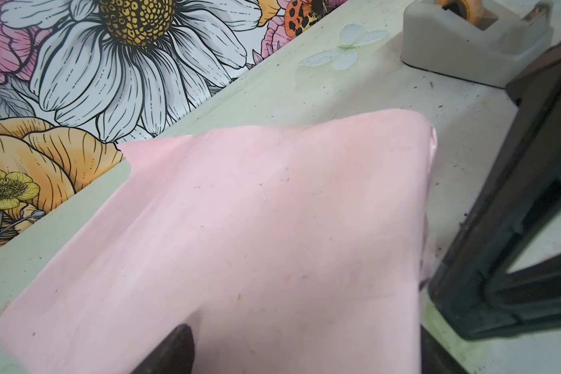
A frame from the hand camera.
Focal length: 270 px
Q1. Measure how far the pale pink creased paper sheet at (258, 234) sits above or below the gripper's centerline in the wrist view. Use centimeters. Answer in JSON. Count up as positive.
A1. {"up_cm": 1.9}

Q2. Do we move right or left to line up with the pale pink creased paper sheet? Answer in JSON.
A2. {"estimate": "left"}

Q3. How much more forward travel do the fingers need to be level with the pale pink creased paper sheet? Use centimeters. Answer in JSON.
A3. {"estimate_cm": 3.4}

